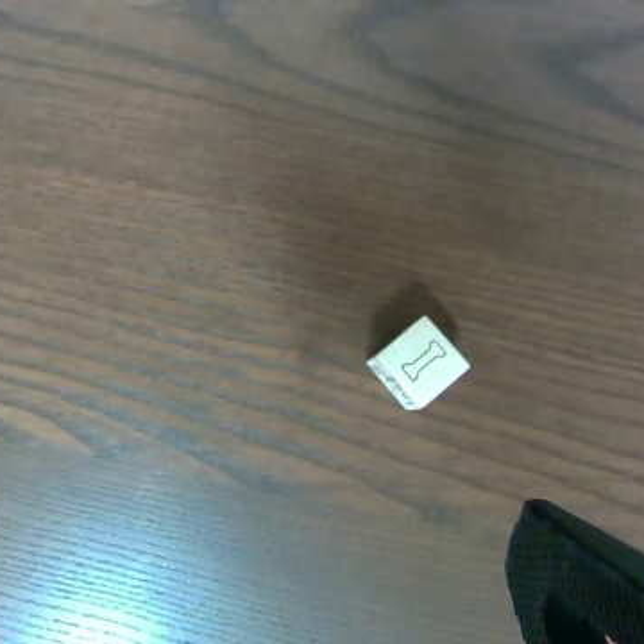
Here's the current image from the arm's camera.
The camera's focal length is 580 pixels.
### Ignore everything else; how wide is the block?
~3.4 cm

